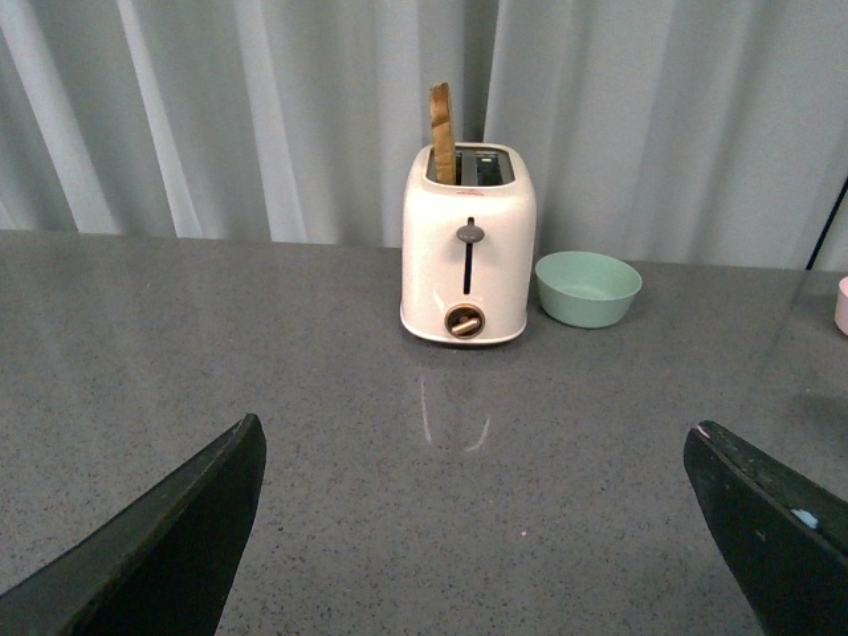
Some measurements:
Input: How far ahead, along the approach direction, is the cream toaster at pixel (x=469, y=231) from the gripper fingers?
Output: 14.3 in or so.
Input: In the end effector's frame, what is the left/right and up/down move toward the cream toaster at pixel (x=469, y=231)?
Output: Shift 1.3 in to the right and 3.5 in down.
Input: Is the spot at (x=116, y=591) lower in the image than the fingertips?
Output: Yes.
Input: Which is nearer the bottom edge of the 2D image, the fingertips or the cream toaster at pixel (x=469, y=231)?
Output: The fingertips are nearer the bottom of the 2D image than the cream toaster at pixel (x=469, y=231).
